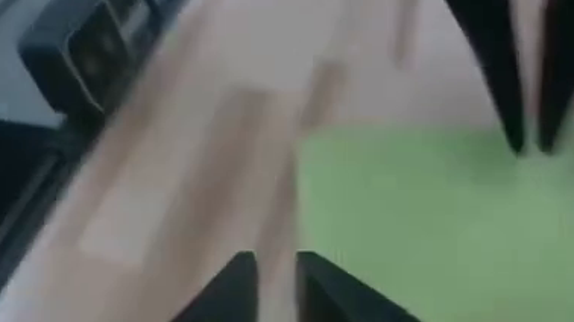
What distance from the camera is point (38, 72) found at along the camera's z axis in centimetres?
21.8

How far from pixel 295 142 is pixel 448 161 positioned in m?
0.066

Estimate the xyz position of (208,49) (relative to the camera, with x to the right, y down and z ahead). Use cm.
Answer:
(-4.5, -6.3, 28.0)

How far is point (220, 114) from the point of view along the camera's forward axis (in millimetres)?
246

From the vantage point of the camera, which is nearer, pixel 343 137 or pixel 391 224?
pixel 391 224

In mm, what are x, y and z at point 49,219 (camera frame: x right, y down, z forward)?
(-108, 26, 212)

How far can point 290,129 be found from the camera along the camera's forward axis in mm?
237

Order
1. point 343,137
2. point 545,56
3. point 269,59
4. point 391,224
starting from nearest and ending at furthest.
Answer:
point 545,56 → point 391,224 → point 343,137 → point 269,59

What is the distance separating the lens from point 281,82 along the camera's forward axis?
257 mm

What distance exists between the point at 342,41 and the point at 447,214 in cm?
11.8

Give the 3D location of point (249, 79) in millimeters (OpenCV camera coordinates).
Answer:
(-20, -42, 261)

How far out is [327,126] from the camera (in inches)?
9.27

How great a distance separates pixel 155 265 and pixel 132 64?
0.386 ft

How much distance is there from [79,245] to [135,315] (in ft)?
0.146

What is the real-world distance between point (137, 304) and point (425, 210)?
11.9 cm

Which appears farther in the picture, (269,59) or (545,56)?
(269,59)

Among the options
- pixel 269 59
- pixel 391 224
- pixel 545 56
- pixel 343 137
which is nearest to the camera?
pixel 545 56

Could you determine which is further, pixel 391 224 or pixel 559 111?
pixel 391 224

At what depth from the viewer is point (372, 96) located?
246 millimetres

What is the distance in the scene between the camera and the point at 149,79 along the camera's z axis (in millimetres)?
268

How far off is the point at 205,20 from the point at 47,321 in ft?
0.636

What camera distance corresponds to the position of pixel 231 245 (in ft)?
0.650

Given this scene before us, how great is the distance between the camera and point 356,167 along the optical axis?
0.219 metres
